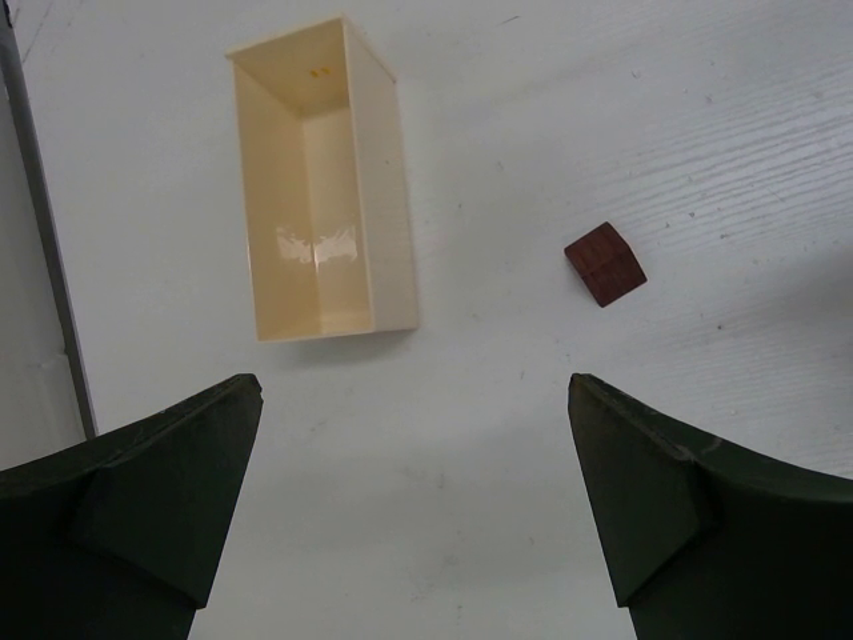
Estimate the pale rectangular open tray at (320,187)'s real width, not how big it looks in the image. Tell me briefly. 9.5 cm wide.
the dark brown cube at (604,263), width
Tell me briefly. roughly 2.9 cm
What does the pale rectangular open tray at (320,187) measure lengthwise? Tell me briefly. Best guess, 18.1 cm.
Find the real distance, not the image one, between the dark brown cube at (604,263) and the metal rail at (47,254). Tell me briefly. About 47.4 cm apart.
